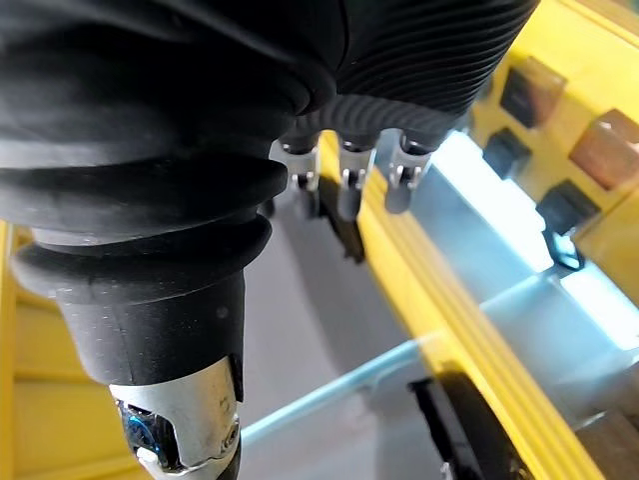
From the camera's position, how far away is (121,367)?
0.075 metres

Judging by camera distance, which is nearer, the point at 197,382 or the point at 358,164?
the point at 197,382

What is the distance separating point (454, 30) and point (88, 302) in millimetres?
101

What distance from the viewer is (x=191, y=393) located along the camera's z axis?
3.32 inches

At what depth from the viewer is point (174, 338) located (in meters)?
0.075

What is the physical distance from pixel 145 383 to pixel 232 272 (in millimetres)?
39

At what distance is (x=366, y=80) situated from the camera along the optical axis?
0.080m

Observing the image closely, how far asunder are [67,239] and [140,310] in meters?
0.020

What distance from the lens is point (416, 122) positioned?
0.100 meters

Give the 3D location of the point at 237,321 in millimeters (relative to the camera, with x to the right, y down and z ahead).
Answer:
(-21, 20, 87)

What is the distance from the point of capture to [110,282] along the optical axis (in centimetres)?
6.1

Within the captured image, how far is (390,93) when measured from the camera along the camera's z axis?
0.284ft

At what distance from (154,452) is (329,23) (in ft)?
0.369

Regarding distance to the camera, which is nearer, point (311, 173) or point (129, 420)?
point (129, 420)

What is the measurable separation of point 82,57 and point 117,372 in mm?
68

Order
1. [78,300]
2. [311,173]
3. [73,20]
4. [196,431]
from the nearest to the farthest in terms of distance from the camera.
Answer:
[73,20], [78,300], [196,431], [311,173]

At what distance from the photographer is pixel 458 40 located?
0.072m

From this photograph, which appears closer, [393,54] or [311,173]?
[393,54]

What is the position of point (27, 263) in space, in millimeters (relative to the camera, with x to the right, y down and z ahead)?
(-57, 2, 60)

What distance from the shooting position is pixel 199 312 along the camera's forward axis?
0.250ft

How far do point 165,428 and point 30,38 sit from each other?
0.293 feet

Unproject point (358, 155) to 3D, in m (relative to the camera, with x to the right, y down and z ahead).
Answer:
(0.024, -0.051, 0.158)

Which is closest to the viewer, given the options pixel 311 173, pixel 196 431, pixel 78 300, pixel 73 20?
pixel 73 20
